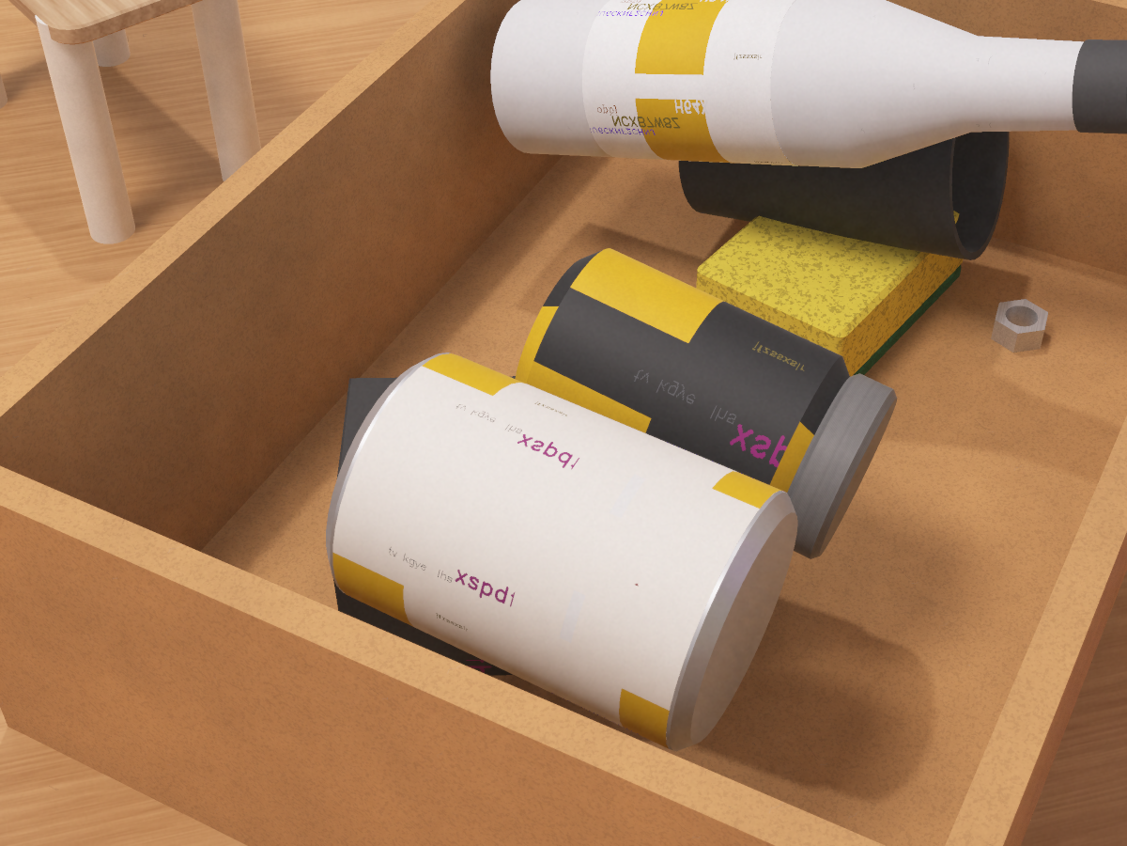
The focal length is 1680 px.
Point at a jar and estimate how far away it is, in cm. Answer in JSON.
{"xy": [710, 383], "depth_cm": 48.5}
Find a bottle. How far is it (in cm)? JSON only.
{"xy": [782, 81], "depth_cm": 57.7}
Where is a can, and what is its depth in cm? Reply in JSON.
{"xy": [561, 546], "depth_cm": 42.1}
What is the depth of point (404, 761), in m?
0.43
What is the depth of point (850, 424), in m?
0.48
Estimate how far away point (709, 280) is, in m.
0.64
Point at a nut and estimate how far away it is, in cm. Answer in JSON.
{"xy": [1019, 325], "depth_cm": 67.3}
